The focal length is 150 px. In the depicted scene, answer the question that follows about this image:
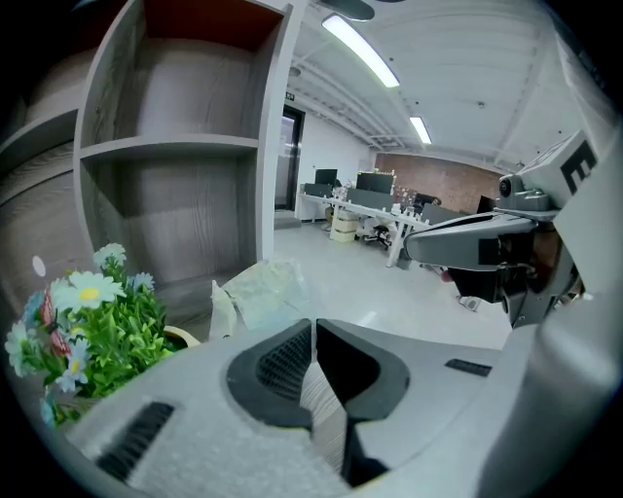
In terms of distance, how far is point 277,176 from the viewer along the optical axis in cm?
296.4

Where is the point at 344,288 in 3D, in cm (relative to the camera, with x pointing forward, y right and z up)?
(155.1, 34.7, -43.1)

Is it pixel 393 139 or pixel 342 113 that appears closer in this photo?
pixel 342 113

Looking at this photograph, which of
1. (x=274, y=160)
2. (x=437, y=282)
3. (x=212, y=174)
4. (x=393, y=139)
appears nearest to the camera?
(x=212, y=174)

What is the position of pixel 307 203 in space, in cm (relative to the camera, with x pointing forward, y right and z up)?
(352.7, -12.2, 110.7)

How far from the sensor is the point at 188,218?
250mm

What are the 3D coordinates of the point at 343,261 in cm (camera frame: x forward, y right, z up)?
(212.0, 45.3, -18.1)

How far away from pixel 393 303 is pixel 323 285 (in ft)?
2.511

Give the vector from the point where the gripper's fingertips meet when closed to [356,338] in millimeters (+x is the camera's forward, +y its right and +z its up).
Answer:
(-36, 17, 2)

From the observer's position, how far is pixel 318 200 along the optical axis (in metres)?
2.939

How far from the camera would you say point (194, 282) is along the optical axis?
0.922ft

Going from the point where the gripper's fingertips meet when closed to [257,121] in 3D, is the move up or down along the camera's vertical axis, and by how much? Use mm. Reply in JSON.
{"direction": "up", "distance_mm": 243}

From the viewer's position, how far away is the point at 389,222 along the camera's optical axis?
8.143 feet

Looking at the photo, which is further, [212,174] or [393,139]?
[393,139]

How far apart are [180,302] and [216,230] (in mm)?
173

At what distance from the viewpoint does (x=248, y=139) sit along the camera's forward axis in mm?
166

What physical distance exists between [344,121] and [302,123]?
3.311 ft

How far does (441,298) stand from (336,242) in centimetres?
190.0

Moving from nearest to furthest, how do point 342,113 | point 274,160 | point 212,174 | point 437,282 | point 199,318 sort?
point 199,318, point 212,174, point 274,160, point 437,282, point 342,113

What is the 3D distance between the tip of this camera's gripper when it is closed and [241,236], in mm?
269

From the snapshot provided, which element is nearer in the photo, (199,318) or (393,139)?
(199,318)

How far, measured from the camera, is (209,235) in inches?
11.58

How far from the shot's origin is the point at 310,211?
368.0cm

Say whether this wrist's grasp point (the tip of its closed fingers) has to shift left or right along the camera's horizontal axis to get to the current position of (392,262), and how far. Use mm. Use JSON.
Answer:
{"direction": "right", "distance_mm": 1205}

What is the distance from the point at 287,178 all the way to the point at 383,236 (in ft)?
7.997

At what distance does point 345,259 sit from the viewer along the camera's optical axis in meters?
2.198

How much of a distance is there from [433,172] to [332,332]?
5201 mm
